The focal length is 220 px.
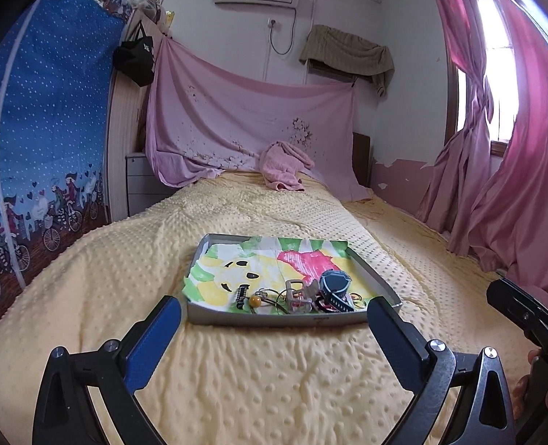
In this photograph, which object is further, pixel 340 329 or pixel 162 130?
pixel 162 130

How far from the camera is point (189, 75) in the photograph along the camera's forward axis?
4.572ft

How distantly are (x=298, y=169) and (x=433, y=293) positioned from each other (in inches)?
41.78

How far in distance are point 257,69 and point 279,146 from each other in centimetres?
76.9

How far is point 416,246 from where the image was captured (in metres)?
0.84

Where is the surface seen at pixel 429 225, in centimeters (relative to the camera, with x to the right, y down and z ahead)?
(84.9, 0.3, 101.0)

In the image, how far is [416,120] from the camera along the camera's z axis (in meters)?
1.23

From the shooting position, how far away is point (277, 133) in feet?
5.41

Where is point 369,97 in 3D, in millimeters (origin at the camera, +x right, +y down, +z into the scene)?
(866, -1153, 1684)

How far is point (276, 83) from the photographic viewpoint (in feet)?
5.31

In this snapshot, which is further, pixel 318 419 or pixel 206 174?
pixel 206 174

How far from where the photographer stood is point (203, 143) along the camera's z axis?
1396mm

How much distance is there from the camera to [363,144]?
5.819 ft

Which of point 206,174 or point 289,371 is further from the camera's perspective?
point 206,174

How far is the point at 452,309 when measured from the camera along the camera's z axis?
1.433 feet

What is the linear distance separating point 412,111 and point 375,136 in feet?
1.77

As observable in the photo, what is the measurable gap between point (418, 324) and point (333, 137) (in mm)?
1693
